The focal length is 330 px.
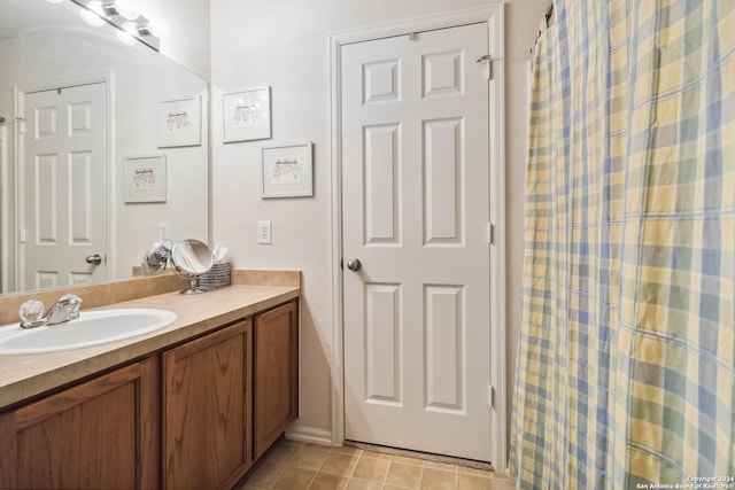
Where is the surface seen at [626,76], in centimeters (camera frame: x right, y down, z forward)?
(55, -36, 71)

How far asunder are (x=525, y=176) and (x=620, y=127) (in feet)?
2.62

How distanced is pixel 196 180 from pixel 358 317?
120 centimetres

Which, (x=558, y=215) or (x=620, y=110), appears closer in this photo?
(x=620, y=110)

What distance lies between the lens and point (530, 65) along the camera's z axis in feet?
4.90

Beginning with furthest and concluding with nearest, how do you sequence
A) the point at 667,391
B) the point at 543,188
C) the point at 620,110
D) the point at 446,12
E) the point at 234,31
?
the point at 234,31
the point at 446,12
the point at 543,188
the point at 620,110
the point at 667,391

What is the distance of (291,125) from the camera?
183cm

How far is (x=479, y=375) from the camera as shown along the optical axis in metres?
1.60

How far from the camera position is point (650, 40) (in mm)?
567

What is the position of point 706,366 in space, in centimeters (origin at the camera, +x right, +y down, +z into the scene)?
(50, 18, 49)

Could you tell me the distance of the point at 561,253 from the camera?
112cm

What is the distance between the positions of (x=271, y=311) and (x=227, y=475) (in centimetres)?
65

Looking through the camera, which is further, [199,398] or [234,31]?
[234,31]

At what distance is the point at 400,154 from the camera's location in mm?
1681

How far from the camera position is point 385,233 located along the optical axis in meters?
1.71

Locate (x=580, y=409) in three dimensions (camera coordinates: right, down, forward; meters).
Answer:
(0.58, 0.44, 0.90)

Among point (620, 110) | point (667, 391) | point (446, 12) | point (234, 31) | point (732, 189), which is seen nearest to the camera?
point (732, 189)

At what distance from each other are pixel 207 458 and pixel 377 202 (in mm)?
1275

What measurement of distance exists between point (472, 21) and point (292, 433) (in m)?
2.31

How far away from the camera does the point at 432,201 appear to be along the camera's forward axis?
164 centimetres

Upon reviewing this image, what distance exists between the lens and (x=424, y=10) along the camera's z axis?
1640 millimetres

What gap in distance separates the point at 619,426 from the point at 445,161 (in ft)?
4.11

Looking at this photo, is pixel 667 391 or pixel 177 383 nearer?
pixel 667 391
